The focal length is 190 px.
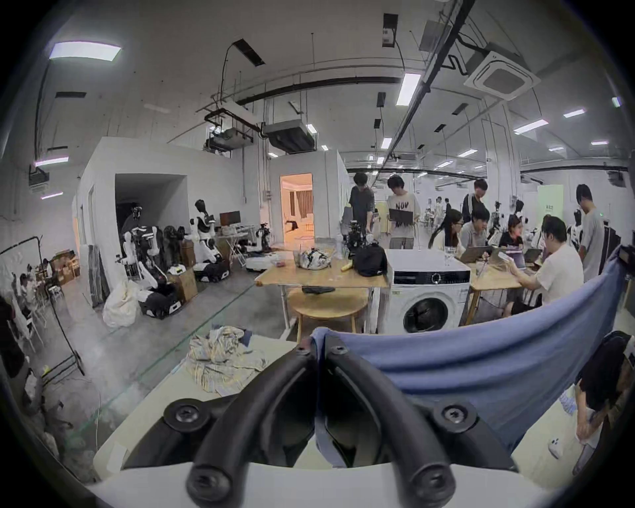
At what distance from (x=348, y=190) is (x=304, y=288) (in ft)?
20.117

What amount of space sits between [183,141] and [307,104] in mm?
4321

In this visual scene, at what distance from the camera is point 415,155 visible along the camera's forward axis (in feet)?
21.856

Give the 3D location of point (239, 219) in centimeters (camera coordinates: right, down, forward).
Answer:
(-231.6, -103.0, 518.8)

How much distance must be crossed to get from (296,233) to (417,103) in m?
5.485

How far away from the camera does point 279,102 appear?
4854mm

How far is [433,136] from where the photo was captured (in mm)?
6183

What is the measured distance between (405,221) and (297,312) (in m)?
1.779

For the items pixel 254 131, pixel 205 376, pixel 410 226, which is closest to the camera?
pixel 205 376

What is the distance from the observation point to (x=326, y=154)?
17.943 ft

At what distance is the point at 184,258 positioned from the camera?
3745 millimetres

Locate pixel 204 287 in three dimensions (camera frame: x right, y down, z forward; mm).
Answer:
(-2004, 576, 2918)

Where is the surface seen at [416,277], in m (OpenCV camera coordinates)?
(0.624, 0.145, 1.084)

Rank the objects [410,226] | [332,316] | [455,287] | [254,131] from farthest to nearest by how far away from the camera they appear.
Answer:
[254,131] > [410,226] > [332,316] > [455,287]

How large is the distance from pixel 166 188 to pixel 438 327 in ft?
19.820

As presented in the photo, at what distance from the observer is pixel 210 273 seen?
3.038 m

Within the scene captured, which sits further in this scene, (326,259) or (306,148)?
(306,148)

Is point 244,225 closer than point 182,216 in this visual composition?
No

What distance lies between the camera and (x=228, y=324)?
1.912 meters

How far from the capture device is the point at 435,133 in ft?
19.950

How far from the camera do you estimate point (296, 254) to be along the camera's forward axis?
1.641 metres

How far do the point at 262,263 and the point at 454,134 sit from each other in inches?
324.64
